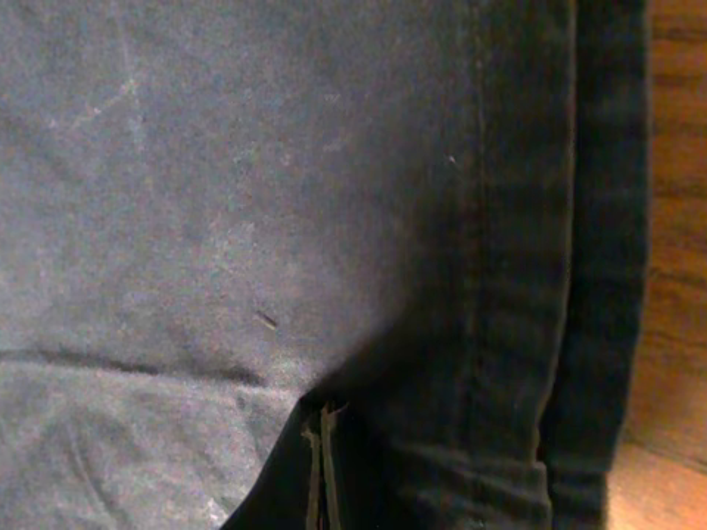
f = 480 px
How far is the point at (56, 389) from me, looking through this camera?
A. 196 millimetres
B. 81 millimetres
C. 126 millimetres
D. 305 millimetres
C
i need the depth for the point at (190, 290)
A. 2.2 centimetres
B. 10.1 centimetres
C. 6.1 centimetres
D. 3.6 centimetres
B
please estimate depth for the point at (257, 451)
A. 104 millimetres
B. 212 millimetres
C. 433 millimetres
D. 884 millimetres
A
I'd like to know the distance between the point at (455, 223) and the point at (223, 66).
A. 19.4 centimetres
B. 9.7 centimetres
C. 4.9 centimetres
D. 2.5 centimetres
C
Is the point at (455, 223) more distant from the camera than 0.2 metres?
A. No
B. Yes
A
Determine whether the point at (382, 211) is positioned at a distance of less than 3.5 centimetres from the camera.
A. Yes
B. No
B
